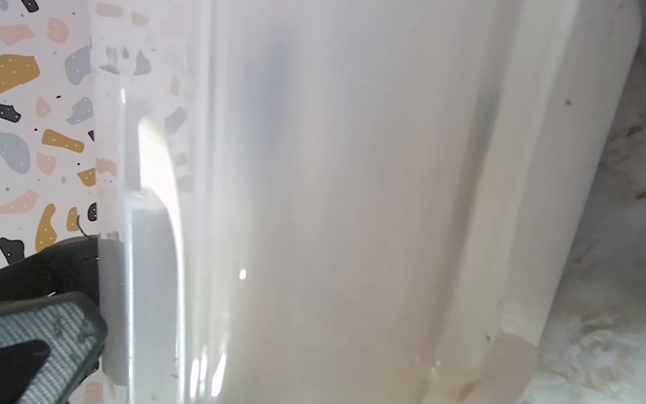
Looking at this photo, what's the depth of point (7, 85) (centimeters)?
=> 56.0 cm or so.
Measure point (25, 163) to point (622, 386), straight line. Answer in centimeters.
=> 69.0 cm or so.
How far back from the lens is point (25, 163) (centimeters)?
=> The camera is 56.5 cm from point (25, 163).
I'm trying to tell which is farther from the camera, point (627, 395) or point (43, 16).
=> Point (43, 16) sits farther back.
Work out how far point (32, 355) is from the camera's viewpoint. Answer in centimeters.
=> The camera is 11.2 cm from point (32, 355).
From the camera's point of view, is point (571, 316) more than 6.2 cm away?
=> yes
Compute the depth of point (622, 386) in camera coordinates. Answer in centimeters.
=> 11.9 cm or so.
